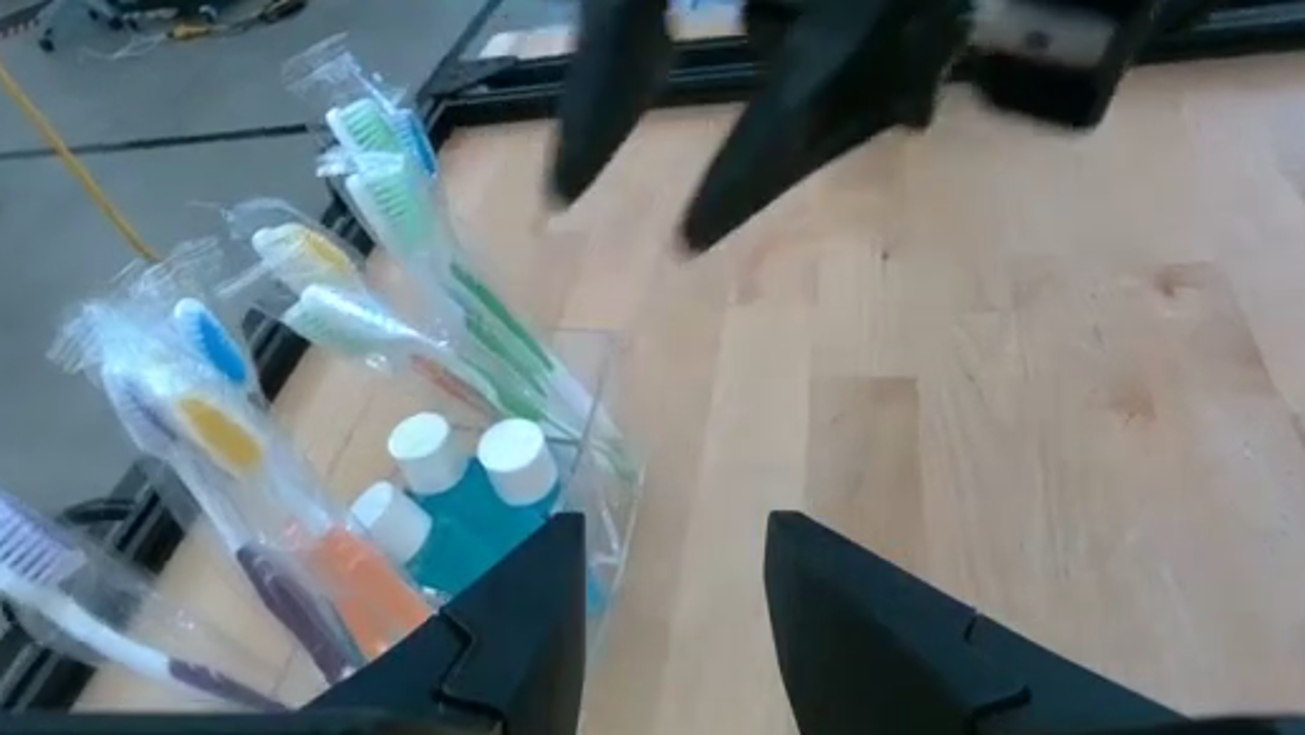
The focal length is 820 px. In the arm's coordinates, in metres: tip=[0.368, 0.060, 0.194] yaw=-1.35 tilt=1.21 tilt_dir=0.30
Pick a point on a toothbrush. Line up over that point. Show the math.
Toothbrush: pixel (8, 549)
Spot straight below the gripper: below the image
Error right in the image ≈ -0.151 m
Error up in the image ≈ 0.044 m
Image right, in the arm's axes = (cos(yaw), sin(yaw)) = (cos(-1.35), sin(-1.35)) = (0.219, -0.976)
Image up, in the arm's axes = (-sin(yaw), cos(yaw)) = (0.976, 0.219)
Move = error right × image right + error up × image up = -0.151 × (0.219, -0.976) + 0.044 × (0.976, 0.219) = (0.010, 0.157) m
Target = tip + move = (0.368, 0.060) + (0.010, 0.157) = (0.378, 0.217) m
Length of the move = √(0.010² + 0.157²) = 0.157 m
Already lined up (within 0.02 m)? 0.157 ≥ 0.02, so no
